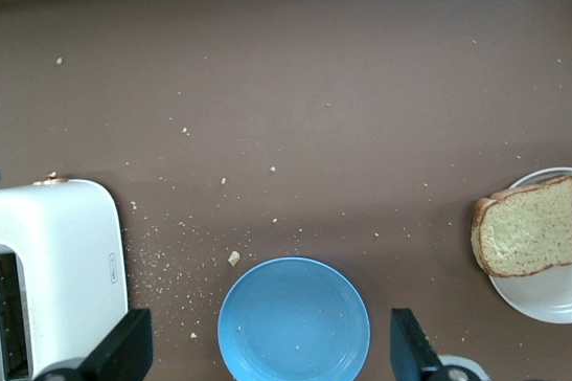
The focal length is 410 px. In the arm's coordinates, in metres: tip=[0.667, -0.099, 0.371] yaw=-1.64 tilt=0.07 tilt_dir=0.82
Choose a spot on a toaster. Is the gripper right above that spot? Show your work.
Toaster: at (49, 269)
Going straight down, the gripper lands at: (307, 197)
Offset right in the image: about -0.249 m
Offset up in the image: about -0.048 m
Image right, in the arm's axes = (cos(yaw), sin(yaw)) = (cos(-1.64), sin(-1.64)) = (-0.069, -0.998)
Image up, in the arm's axes = (-sin(yaw), cos(yaw)) = (0.998, -0.069)
Move = offset right * image right + offset up * image up = -0.249 * (-0.069, -0.998) + (-0.048) * (0.998, -0.069) = (-0.031, 0.252) m
Target = tip + move = (0.667, -0.099) + (-0.031, 0.252) = (0.636, 0.153) m
Distance to move = sqrt((-0.031)^2 + 0.252^2) = 0.254 m
Lined up (within 0.02 m)? 0.254 >= 0.02, so no
